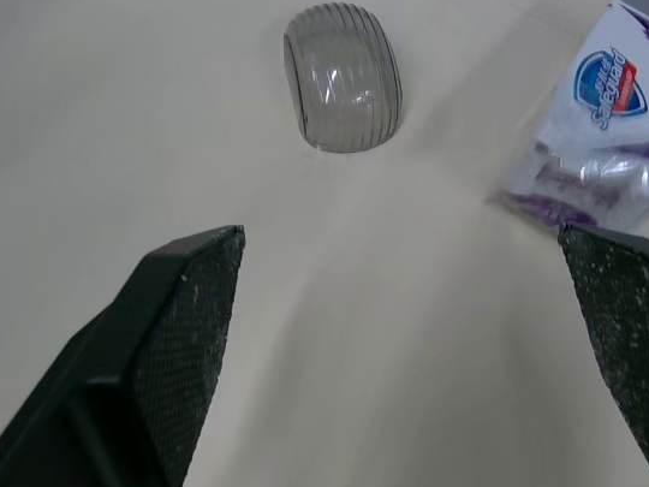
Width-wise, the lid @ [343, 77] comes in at 5 centimetres.
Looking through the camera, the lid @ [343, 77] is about 19 centimetres away.
